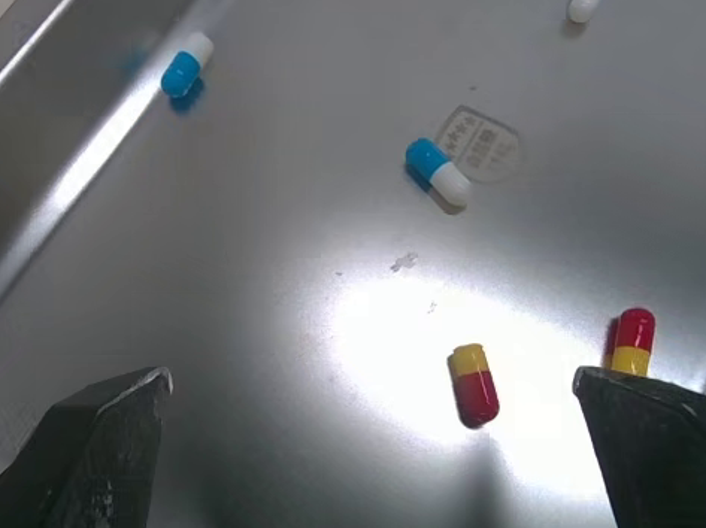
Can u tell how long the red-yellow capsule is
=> 18 mm
